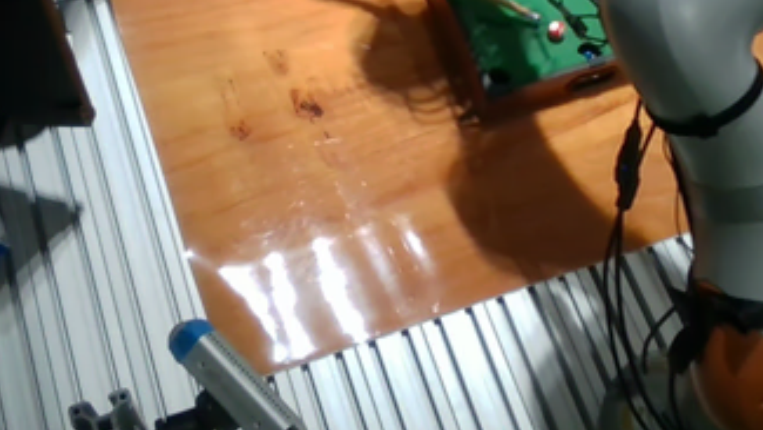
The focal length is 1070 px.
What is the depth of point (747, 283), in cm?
94.2
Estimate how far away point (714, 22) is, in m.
0.87
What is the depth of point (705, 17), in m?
0.86
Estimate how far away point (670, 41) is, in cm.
86.9
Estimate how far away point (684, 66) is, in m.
0.88
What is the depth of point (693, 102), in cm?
89.7
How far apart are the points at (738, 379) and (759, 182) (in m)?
0.18
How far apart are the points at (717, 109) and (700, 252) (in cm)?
15.8
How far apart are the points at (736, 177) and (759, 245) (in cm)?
6.5
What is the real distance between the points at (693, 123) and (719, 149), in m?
0.03
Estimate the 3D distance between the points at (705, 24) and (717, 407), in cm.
35.4
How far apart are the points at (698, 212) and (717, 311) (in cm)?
9.0
